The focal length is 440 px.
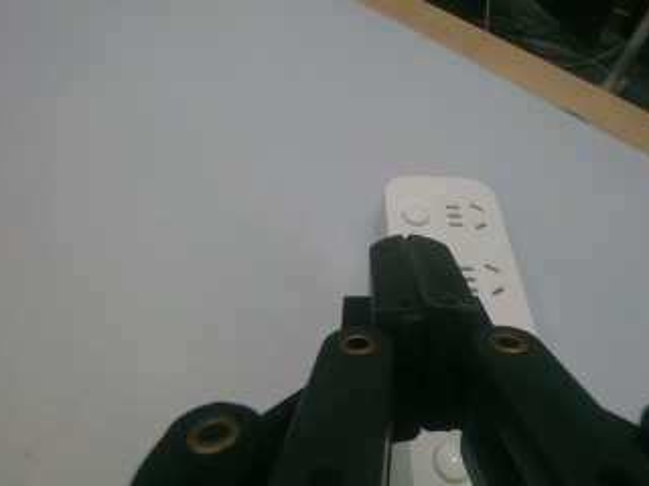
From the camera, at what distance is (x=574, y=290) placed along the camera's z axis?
0.833ft

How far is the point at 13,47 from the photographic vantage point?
371 mm

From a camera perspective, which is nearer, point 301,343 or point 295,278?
point 301,343

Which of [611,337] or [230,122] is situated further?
[230,122]

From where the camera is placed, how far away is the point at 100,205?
277 mm

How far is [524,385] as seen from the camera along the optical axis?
0.059 metres

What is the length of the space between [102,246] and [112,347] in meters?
0.065

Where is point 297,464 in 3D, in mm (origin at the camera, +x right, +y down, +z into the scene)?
(-3, 25, 50)

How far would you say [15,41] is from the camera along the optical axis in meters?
0.376

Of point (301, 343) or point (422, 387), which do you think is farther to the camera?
point (301, 343)

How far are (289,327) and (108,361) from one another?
0.087 meters

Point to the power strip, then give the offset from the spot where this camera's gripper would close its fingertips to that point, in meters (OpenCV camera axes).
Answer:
[445, 217], offset (0.050, -0.021, 0.131)

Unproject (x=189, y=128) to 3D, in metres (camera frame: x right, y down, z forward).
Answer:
(-0.096, -0.082, 0.324)

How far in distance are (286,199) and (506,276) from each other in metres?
0.142

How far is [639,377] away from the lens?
0.223 m

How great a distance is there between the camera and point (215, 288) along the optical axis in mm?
246

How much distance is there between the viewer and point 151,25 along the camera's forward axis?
407 millimetres

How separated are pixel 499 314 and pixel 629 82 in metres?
1.747
